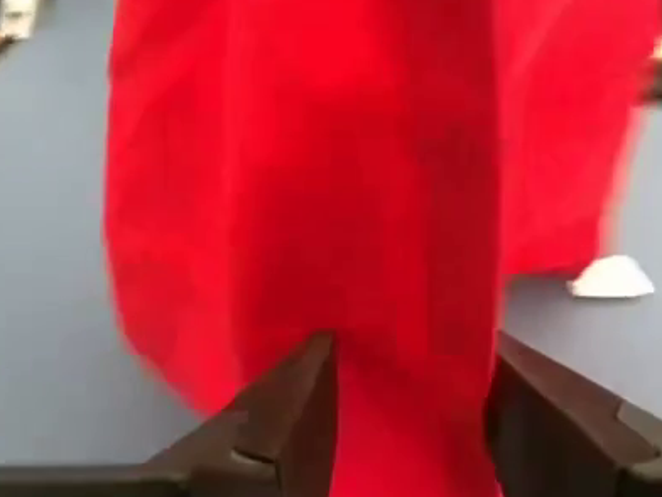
Depth check: is the surface at column 281, row 381 in front of the small white tag seen at column 610, row 279 from the camera's point of view?
1) Yes
2) No
1) Yes

Depth check: is the surface at column 2, row 318 in front of the surface at column 277, row 379 from the camera's point of view?
1) Yes
2) No
2) No

Depth check: is the surface at column 90, row 399 in front of the surface at column 634, row 173 from the camera's point of view?
1) Yes
2) No
1) Yes

Depth check: is the surface at column 303, row 436 in front of the surface at column 428, row 203 from the camera's point of view?
1) Yes
2) No
1) Yes

Measure the straight-line distance from the small white tag seen at column 610, row 279 to the surface at column 277, row 379.
1) 7in
2) 12in
2) 12in

Give me the direct distance from the surface at column 2, row 318 to the surface at column 281, row 381.
1) 9in
2) 18in
3) 5in
4) 35in
1) 9in

